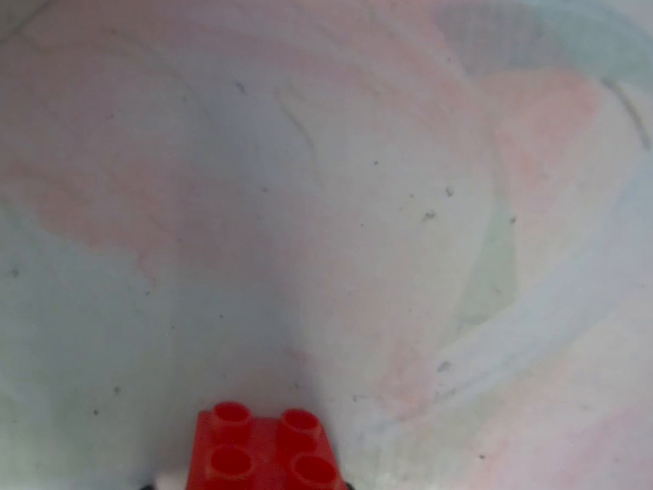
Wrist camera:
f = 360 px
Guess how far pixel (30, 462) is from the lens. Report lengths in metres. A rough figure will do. 0.07 m
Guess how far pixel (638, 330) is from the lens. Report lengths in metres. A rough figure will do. 0.11 m
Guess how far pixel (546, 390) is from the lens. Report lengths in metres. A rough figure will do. 0.10 m
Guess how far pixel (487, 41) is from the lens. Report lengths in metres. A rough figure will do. 0.09 m
